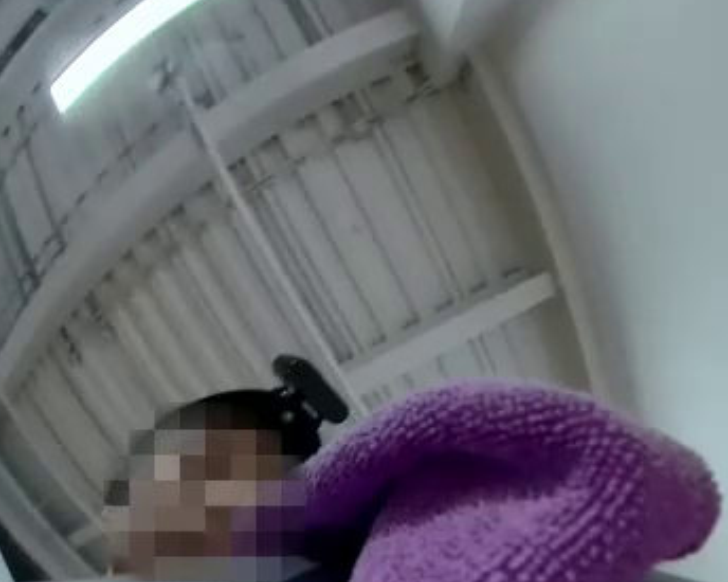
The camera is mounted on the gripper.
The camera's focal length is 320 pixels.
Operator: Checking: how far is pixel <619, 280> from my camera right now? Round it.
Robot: Pixel <619, 280> has a depth from the camera of 1.18 m.
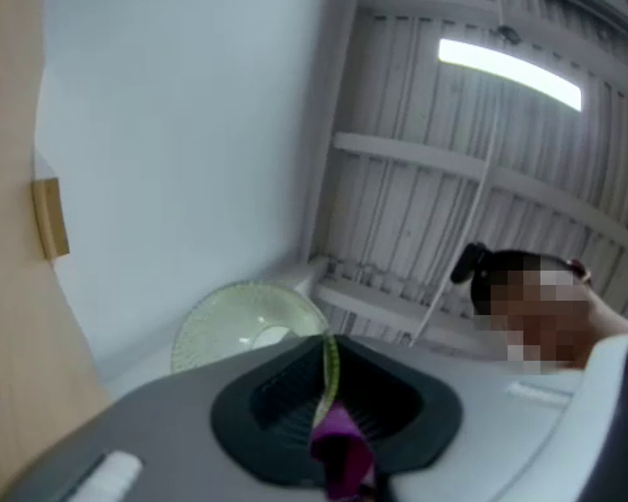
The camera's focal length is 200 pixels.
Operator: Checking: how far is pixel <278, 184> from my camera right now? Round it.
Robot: Pixel <278, 184> has a depth from the camera of 1.38 m.
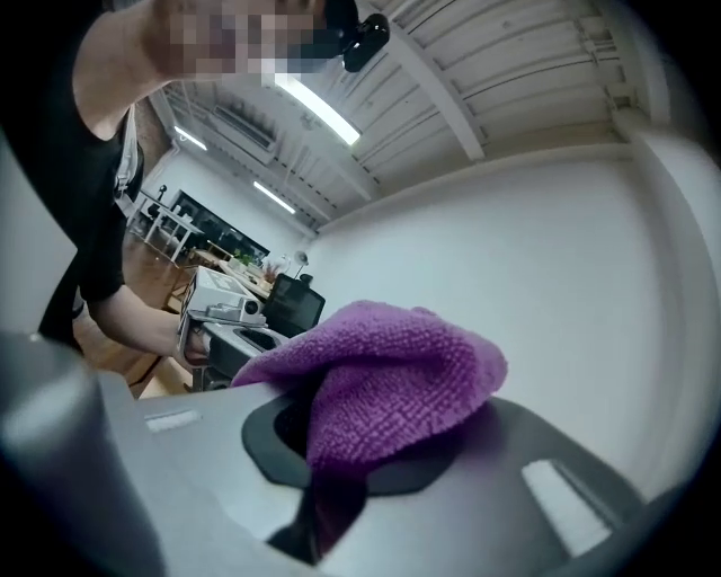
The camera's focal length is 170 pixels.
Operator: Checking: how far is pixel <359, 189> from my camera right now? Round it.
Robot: Pixel <359, 189> has a depth from the camera of 2.38 m.
